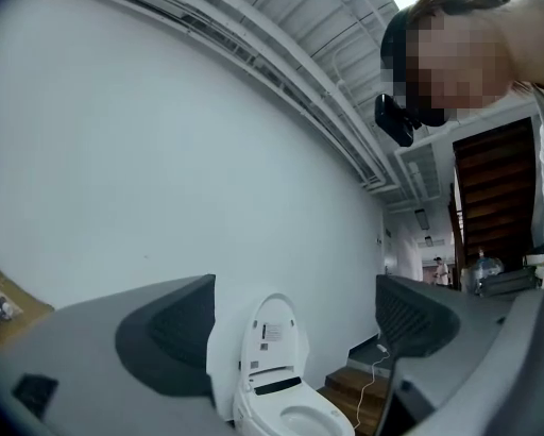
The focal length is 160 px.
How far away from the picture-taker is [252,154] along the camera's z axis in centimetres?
105.3

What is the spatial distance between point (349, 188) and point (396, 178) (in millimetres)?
786

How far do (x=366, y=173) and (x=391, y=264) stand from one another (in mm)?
1761

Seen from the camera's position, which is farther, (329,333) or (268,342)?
(329,333)

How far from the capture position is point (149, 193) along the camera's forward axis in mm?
680

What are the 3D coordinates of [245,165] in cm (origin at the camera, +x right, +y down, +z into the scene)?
(-17.5, -33.8, 101.1)

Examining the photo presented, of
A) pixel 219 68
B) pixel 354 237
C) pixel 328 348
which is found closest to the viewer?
pixel 219 68

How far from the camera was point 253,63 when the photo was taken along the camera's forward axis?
98.2 centimetres

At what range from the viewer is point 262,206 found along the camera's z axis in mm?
1042

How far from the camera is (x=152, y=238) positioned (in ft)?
2.203

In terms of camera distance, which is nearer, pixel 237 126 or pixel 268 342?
pixel 268 342

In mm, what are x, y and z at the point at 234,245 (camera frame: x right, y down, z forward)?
(-210, 151, 897)

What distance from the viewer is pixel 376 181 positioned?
1.918 meters

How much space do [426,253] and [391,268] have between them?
134.42 inches

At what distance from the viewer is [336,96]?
1044mm

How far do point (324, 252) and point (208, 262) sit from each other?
94.0 cm

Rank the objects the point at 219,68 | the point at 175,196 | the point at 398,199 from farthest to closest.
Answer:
the point at 398,199 → the point at 219,68 → the point at 175,196

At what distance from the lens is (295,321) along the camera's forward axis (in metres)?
0.932

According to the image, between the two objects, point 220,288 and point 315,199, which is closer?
point 220,288

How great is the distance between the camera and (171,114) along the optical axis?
752mm

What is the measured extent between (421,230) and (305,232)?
14.275ft

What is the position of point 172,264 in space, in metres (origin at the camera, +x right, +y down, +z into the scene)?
(-0.468, 0.221, 0.707)

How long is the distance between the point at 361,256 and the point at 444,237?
444.8 centimetres
